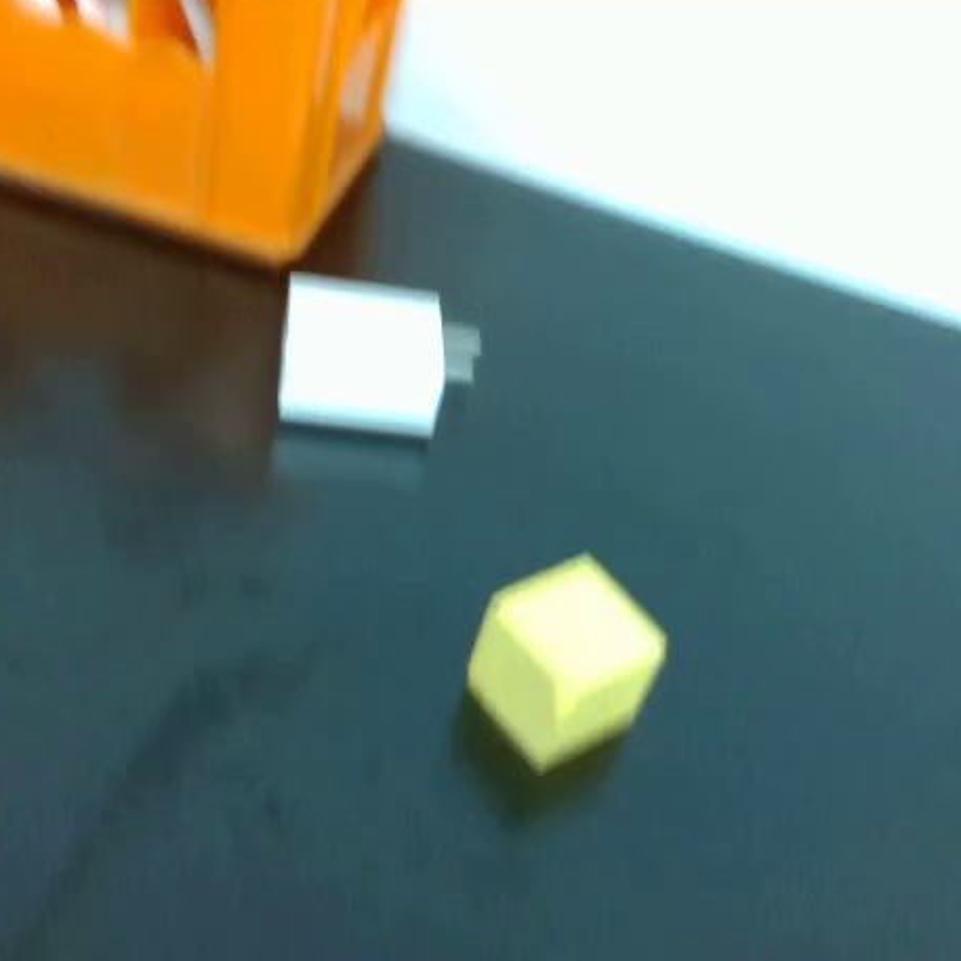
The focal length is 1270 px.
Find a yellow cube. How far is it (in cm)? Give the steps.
Location: (566, 655)
Endpoints: (490, 717), (634, 602)
Size in pixels = √((634 - 490)² + (717 - 602)²) = 184 px
True size ≈ 5.4 cm
Depth = focal length × true size / size in pixels = 1270 × 5.4 / 184 = 37.3 cm
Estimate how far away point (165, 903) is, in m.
0.303
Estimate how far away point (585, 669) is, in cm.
35.0
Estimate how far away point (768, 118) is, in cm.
59.3
